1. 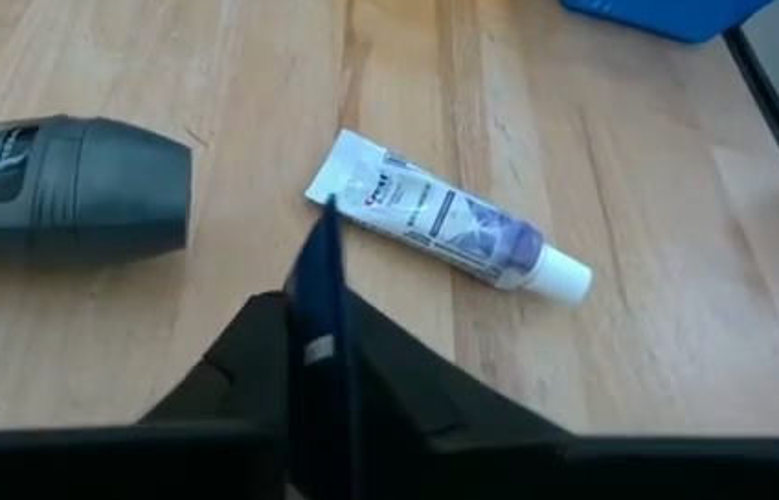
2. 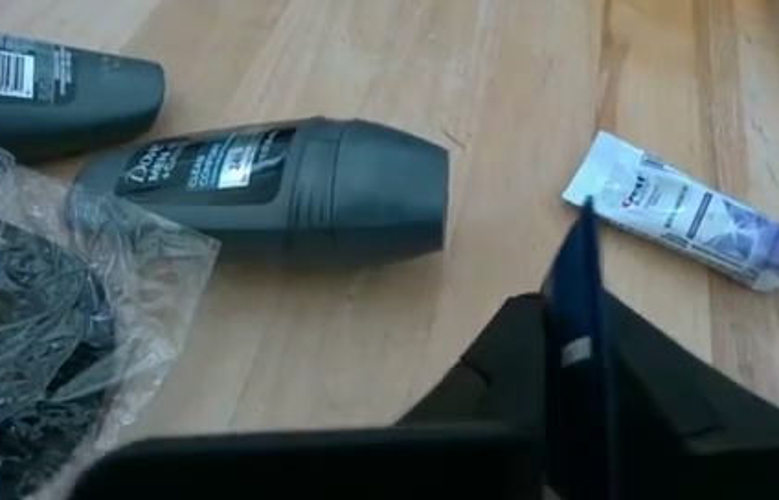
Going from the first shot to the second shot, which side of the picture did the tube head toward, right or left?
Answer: Right
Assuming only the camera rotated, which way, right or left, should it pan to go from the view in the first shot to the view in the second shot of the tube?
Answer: Left
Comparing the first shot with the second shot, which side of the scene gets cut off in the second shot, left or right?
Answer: Right
